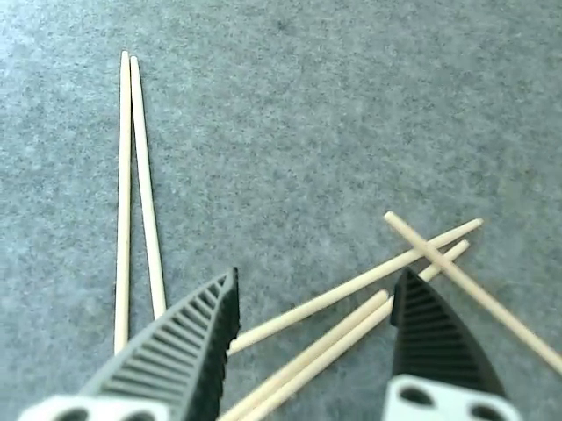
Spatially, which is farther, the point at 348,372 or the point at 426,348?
the point at 348,372

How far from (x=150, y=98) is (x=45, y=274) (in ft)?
0.310

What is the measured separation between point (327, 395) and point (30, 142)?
0.178 meters

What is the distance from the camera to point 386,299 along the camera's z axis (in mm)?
182

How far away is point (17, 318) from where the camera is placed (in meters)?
0.173

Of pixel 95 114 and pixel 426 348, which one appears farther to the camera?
pixel 95 114

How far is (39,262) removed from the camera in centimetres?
17.8

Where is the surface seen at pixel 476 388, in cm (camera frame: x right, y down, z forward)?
(3.9, 3.5, 7.7)

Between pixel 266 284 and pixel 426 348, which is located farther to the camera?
pixel 266 284

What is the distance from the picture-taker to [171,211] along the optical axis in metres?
0.186

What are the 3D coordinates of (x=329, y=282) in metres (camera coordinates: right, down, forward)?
(0.025, 0.035, 0.185)

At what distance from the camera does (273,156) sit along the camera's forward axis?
0.638 ft

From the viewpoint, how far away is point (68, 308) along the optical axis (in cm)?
17.6

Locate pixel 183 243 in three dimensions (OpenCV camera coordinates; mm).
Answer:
(-42, 16, 183)

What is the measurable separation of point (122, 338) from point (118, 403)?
10.9 centimetres

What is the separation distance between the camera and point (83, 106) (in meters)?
0.195

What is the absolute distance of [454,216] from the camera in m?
0.195

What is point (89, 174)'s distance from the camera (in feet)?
0.613

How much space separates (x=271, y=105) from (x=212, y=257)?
3.17 inches

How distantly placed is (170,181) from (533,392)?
0.194 m

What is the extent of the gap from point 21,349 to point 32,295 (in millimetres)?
23
